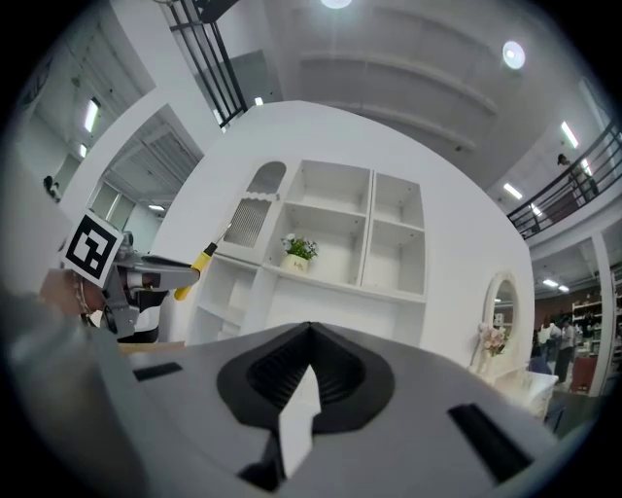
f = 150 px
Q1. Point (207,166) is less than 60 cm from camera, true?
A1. no

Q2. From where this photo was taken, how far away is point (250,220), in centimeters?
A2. 64.2 cm

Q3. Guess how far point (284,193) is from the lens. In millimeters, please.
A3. 671 mm

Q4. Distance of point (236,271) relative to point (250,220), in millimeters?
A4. 363 mm

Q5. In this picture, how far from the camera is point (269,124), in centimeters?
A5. 133.8 cm

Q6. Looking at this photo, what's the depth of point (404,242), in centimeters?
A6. 72.8 cm

